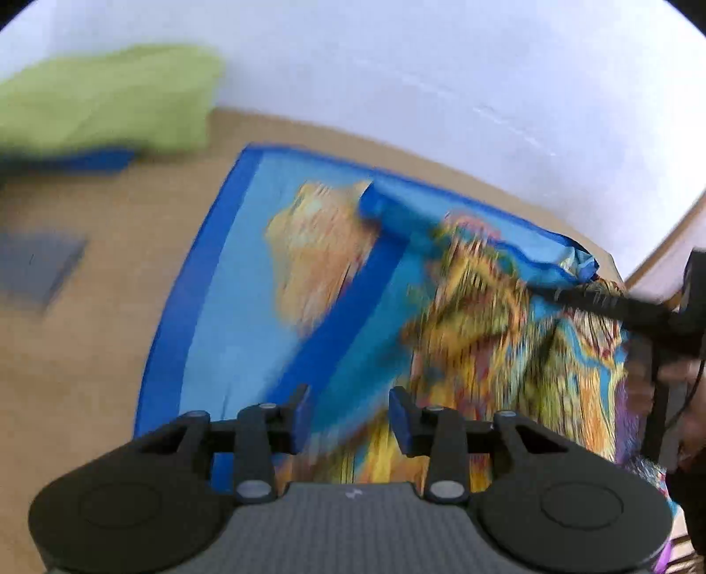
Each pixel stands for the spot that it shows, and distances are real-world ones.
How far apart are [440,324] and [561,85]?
61.7 centimetres

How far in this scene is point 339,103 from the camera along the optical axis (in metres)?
0.55

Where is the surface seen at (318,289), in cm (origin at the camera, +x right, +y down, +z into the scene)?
(-3.5, -2.3, 35.5)

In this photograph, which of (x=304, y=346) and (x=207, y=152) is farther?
(x=207, y=152)

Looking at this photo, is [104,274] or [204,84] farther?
[204,84]

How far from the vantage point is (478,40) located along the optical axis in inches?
16.64

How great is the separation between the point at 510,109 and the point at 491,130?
7.0cm

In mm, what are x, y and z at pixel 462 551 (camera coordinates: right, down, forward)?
(18, 39, 42)

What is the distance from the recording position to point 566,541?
0.127 feet

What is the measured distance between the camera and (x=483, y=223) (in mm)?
592

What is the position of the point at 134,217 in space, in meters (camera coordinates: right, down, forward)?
(-0.259, -0.112, 0.324)

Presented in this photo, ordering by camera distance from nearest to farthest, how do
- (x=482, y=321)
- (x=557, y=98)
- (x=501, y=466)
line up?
1. (x=501, y=466)
2. (x=482, y=321)
3. (x=557, y=98)

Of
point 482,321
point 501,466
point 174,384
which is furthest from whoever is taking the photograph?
point 482,321

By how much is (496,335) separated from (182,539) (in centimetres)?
37.3

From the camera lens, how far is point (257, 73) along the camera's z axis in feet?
1.56

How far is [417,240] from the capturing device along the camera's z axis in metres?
0.45

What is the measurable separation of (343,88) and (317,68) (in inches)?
2.60

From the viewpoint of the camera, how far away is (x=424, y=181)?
610mm

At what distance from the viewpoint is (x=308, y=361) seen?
0.972 ft

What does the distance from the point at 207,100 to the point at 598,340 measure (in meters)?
0.73

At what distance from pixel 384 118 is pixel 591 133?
52.9cm

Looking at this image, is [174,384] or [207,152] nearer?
[174,384]

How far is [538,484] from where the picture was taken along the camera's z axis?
0.06 metres
